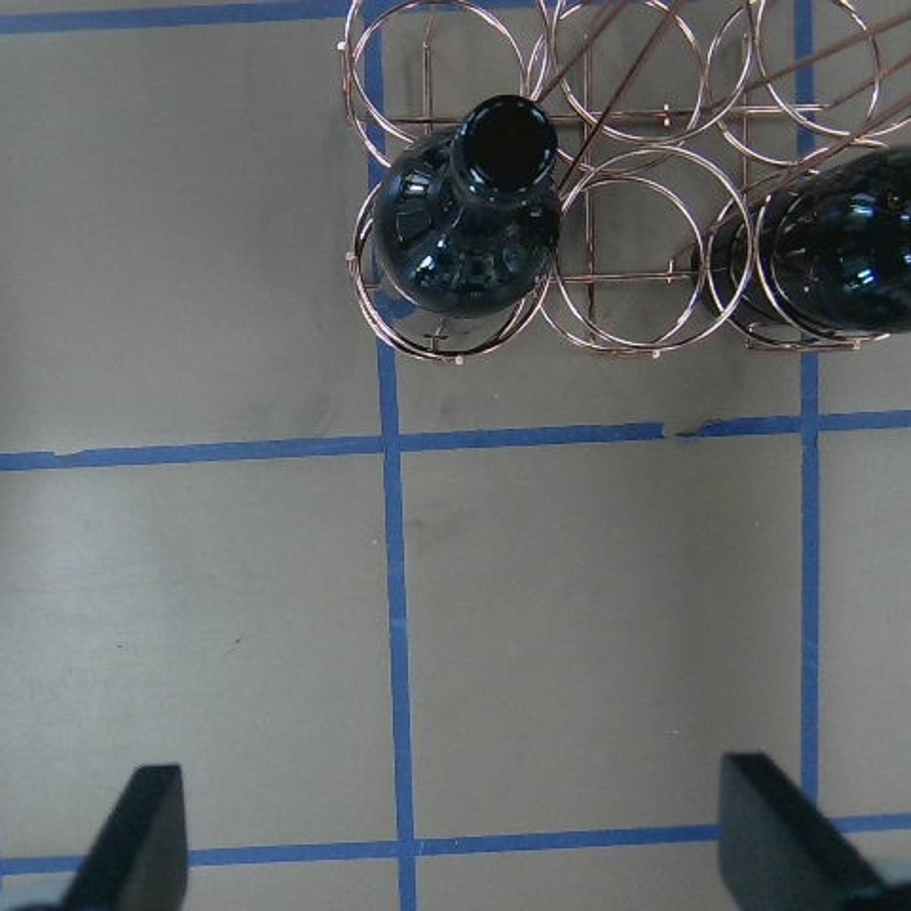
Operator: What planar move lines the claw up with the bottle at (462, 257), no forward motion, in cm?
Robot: Right: 1.7 centimetres and up: 11.5 centimetres
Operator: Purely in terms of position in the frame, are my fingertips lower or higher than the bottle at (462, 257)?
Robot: Lower
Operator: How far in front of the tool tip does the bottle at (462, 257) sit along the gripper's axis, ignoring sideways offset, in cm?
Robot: 16.5 centimetres
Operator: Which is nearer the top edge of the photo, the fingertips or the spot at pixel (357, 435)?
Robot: The spot at pixel (357, 435)
